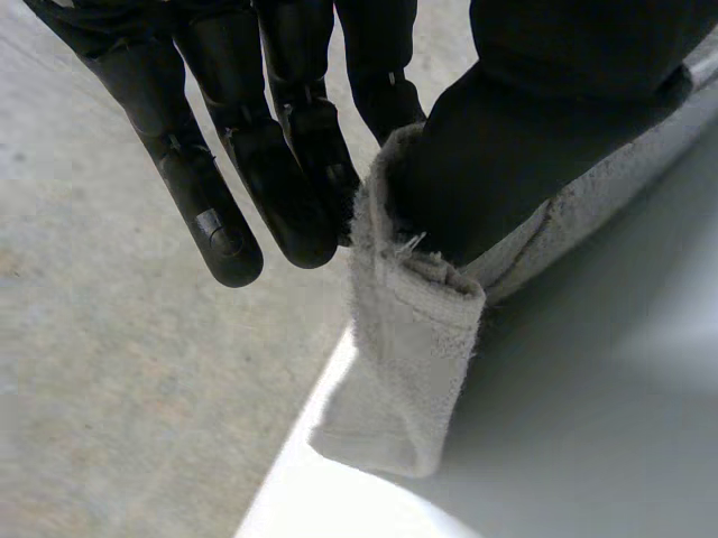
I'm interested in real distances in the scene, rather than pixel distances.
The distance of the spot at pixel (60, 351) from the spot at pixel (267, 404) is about 10.3 inches.
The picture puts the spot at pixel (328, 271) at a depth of 26.1 inches.
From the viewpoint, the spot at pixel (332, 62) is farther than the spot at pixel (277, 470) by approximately 8.8 inches.
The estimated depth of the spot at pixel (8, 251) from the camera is 21.2 inches.
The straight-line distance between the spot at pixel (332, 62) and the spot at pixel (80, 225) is 18.8 inches.
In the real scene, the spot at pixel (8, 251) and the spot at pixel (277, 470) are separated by 16.8 inches, point to point.
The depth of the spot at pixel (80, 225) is 22.4 inches.
